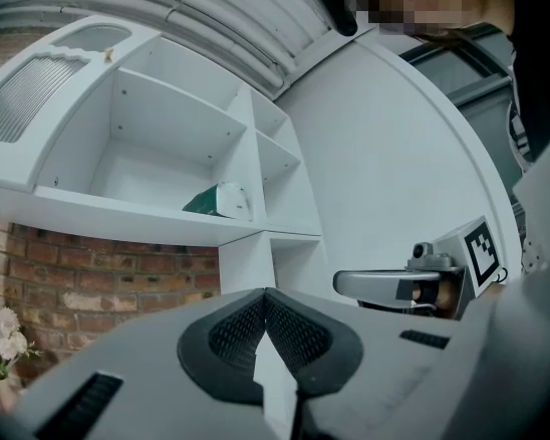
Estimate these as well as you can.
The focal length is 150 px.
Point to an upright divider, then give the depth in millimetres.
(248,152), 392 millimetres
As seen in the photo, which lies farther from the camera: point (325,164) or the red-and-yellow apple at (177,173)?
This image doesn't seem to have a red-and-yellow apple in it.
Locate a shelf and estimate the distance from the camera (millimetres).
(124,212), 150 millimetres
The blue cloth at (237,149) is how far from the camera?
I can't see the blue cloth here.
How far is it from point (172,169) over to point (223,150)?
It comes to 186 millimetres.
